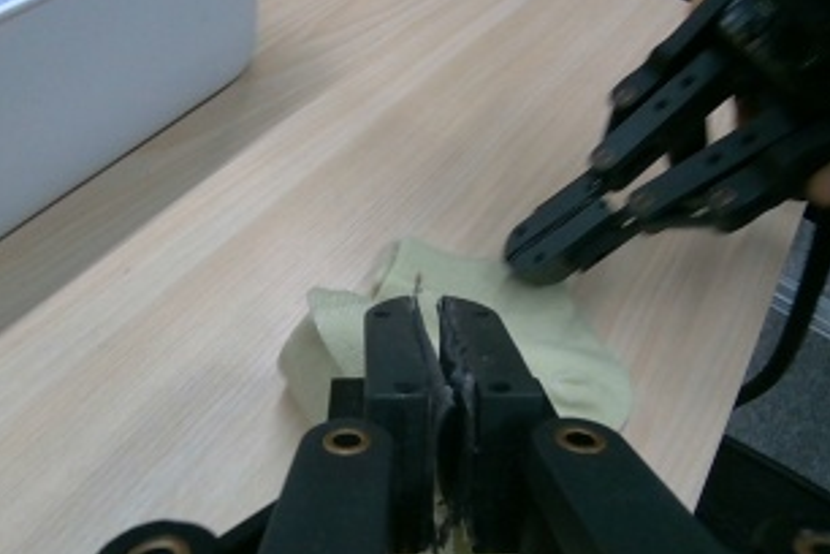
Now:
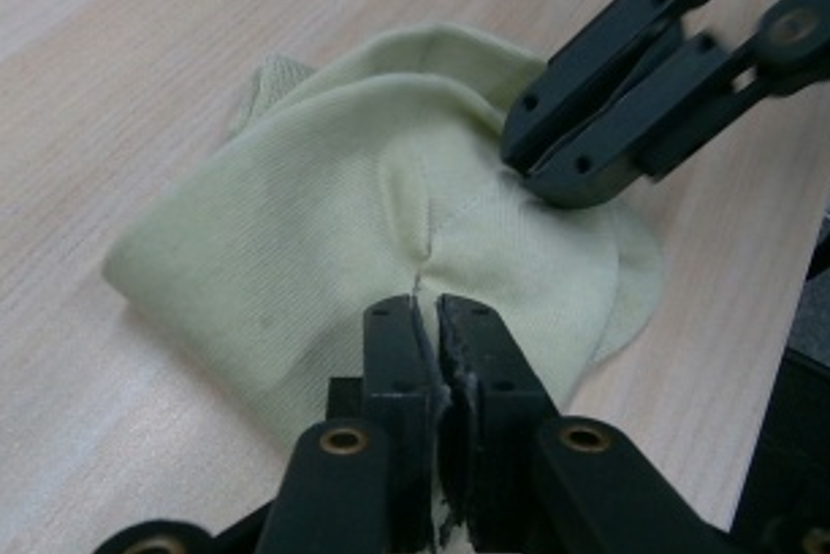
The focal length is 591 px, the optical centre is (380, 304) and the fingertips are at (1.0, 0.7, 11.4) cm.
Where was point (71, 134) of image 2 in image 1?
[272, 287]
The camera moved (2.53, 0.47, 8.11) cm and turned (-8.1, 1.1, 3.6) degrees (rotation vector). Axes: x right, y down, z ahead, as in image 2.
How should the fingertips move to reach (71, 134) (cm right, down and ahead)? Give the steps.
Match in image 1: (272, 287)
Lens distortion: small
Without the rotation = (272, 287) rotated by (8.1, -1.1, -3.6) degrees = (255, 210)
Parallax in x = 255 - 71 = 184 px
Pixels from centre = 255 - 380 = -125 px
Depth = (focal length * move right - pixels from centre * move ahead) / parallax = (591 * 2.53 - (-125) * 8.11) / 184 = (1495.23 - (-1013.75)) / 184 = 2508.98 / 184 = 13.6 cm
Right of the camera = (x - centre x) * depth / focal length = (71 - 380) * 13.6 / 591 = -7.1 cm
Down from the camera = (y - centre y) * depth / focal length = (134 - 304) * 13.6 / 591 = -3.9 cm
Offset = (right, down, depth) - fingertips = (-7.1, -3.9, 13.6) - (1.0, 0.7, 11.4) = (-8.1, -4.6, 2.2) cm
Between the fingers? no
